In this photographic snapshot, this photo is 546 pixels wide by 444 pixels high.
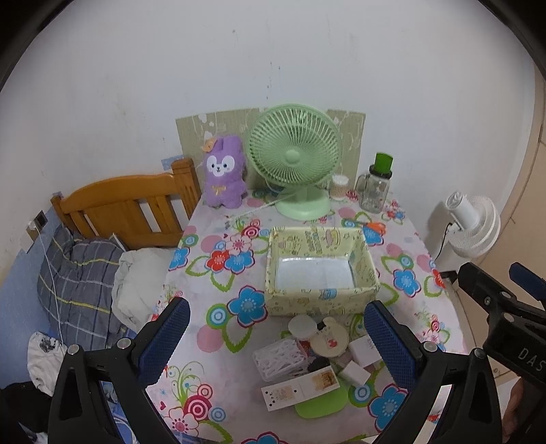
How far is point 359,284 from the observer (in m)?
0.40

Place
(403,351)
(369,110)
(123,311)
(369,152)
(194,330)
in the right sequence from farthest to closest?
(369,152) > (369,110) > (123,311) > (194,330) > (403,351)

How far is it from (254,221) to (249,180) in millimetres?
185

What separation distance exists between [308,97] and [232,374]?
0.70 meters

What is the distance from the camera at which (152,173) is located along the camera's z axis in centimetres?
66.5

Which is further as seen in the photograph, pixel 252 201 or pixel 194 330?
pixel 252 201

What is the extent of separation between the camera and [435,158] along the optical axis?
0.60 m

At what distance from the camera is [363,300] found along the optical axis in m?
0.34

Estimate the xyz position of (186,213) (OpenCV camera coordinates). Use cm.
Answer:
(-34.1, -9.8, 75.0)

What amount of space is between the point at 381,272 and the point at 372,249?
0.07 meters

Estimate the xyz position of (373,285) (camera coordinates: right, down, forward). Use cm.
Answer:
(16.9, 8.0, 32.7)

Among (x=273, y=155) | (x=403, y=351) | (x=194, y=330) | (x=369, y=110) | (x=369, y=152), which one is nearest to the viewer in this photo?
(x=403, y=351)

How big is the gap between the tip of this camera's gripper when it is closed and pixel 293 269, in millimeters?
339

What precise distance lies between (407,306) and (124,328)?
96.8cm

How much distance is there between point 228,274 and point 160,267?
0.832ft

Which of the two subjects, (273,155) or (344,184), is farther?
(344,184)

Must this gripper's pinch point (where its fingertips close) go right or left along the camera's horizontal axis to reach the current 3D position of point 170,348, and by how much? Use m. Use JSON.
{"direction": "left", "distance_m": 0.050}

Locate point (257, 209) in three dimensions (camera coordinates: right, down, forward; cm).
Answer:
(-5.6, -8.9, 64.1)

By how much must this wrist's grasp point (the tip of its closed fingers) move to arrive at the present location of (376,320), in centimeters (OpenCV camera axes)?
(5.2, 0.7, -3.7)

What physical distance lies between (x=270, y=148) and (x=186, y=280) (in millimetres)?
356

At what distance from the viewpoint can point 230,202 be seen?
0.64 metres

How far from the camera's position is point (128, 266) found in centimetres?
61.2

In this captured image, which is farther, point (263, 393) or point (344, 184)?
point (344, 184)

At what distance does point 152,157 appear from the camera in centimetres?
62.1

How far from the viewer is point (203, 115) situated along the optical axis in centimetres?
53.6

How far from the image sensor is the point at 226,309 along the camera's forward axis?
408 millimetres

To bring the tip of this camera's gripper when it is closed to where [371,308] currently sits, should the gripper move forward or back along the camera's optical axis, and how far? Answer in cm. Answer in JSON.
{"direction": "back", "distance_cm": 3.0}
